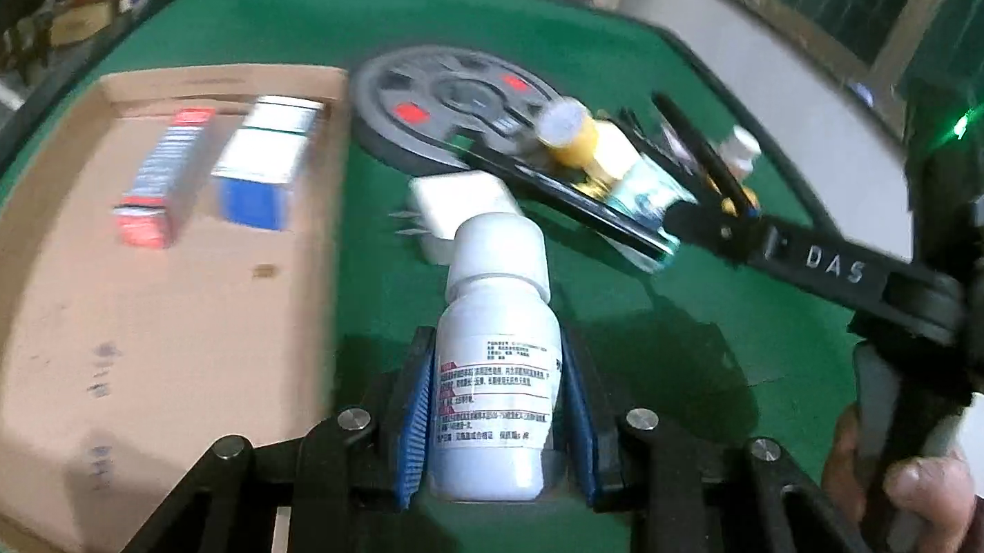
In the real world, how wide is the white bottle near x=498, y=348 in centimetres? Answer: My estimate is 3.1 cm.
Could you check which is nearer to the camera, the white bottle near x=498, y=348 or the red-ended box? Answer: The white bottle is closer.
